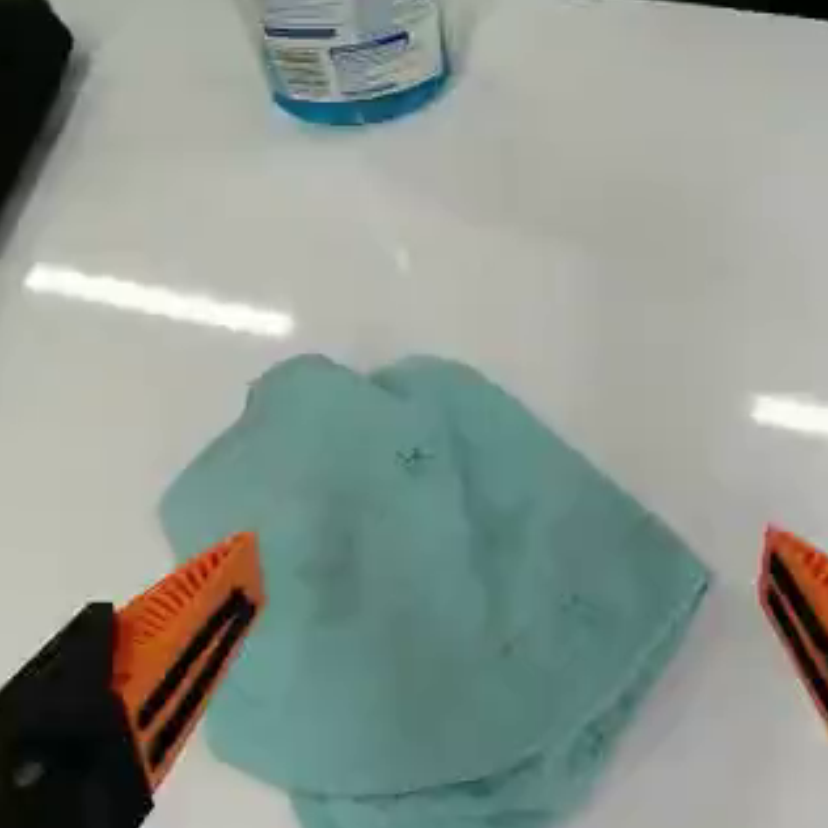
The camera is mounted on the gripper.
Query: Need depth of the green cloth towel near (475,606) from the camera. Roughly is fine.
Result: About 26 centimeters.
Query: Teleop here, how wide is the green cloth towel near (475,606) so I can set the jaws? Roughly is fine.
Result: About 22 centimeters.
